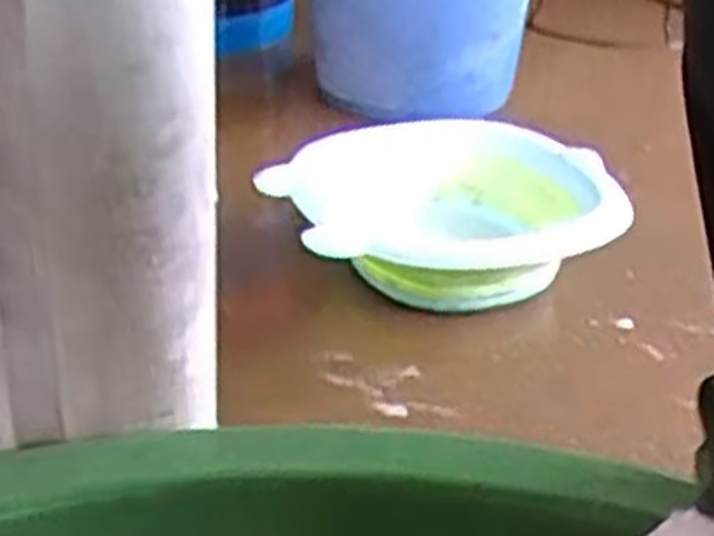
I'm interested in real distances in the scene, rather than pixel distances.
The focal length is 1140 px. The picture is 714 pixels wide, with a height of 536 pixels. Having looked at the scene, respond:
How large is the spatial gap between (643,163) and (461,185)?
29.5 centimetres

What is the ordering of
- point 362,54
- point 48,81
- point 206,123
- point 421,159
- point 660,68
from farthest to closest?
1. point 660,68
2. point 362,54
3. point 421,159
4. point 206,123
5. point 48,81

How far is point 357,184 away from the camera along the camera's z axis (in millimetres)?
1028

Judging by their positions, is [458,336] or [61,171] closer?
[61,171]

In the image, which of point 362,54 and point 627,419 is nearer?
point 627,419

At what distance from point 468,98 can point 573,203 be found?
0.982 feet

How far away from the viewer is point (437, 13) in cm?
125.5

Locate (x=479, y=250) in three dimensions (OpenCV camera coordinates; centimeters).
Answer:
(9.4, -1.3, 87.9)

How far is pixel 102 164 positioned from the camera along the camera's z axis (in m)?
0.426

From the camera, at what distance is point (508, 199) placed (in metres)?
1.084

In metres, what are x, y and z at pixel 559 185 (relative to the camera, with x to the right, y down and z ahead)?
(0.191, -0.077, 1.081)

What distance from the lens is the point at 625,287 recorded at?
3.345ft

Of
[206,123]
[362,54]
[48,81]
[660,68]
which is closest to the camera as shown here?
[48,81]

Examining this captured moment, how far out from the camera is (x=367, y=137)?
1.057 meters

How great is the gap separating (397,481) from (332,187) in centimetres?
57.0

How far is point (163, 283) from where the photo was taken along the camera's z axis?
470mm

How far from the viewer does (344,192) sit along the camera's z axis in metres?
1.012

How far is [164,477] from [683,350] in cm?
56.6

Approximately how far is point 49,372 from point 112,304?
0.131ft

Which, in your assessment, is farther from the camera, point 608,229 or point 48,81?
point 608,229

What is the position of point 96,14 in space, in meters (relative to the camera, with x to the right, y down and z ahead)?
(-0.092, -0.090, 0.406)

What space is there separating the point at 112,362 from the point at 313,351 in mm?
442

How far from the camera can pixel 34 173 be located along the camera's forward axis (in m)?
0.429
